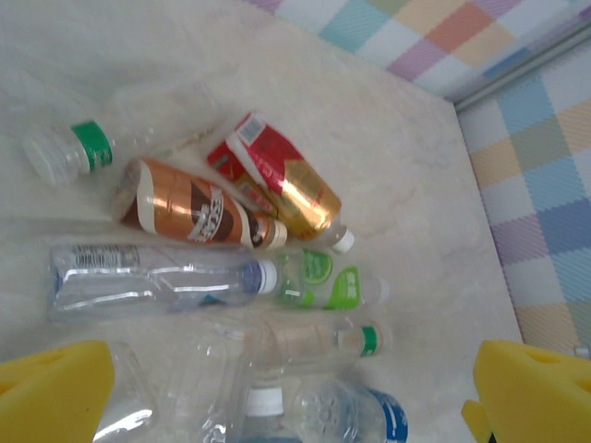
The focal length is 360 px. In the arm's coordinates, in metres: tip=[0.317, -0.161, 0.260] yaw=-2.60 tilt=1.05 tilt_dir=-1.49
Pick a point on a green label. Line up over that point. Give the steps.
Green label: pixel (89, 133)
Going straight down, the gripper lands at: (96, 382)
Offset right in the image ≈ -0.050 m
Offset up in the image ≈ 0.170 m
Image right, in the arm's axes = (cos(yaw), sin(yaw)) = (cos(-2.60), sin(-2.60)) = (-0.857, -0.516)
Image up, in the arm's axes = (-sin(yaw), cos(yaw)) = (0.516, -0.857)
Move = offset right · image right + offset up · image up = -0.050 · (-0.857, -0.516) + 0.170 · (0.516, -0.857) = (0.131, -0.120) m
New position = tip + move = (0.317, -0.161) + (0.131, -0.120) = (0.448, -0.281) m
Length of the move = √(0.131² + (-0.120)²) = 0.178 m
Already lined up (within 0.02 m)? 0.178 ≥ 0.02, so no
